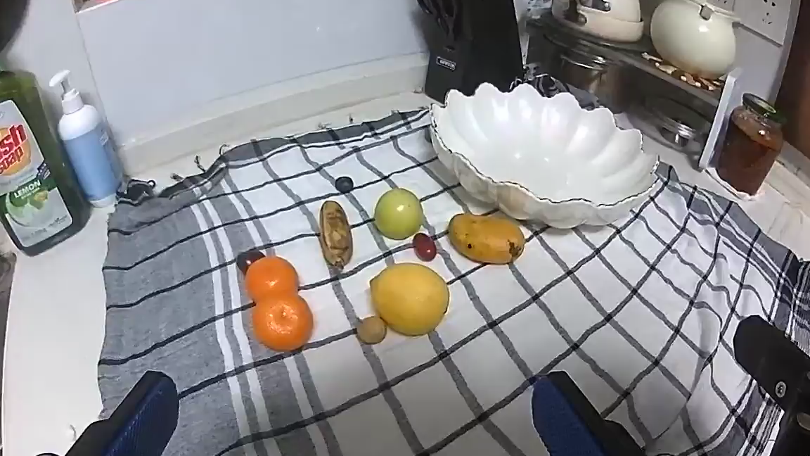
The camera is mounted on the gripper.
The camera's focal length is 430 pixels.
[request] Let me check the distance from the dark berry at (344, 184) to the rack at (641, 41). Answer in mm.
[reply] 600 millimeters.
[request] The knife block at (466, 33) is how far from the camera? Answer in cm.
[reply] 56.5 centimeters.
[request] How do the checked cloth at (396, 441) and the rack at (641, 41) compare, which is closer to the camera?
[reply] The checked cloth.
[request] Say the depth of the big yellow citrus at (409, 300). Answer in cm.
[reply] 32.0 centimeters.
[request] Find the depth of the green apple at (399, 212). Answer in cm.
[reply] 41.1 centimeters.
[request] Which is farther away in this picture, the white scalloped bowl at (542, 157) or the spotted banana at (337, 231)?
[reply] The white scalloped bowl.
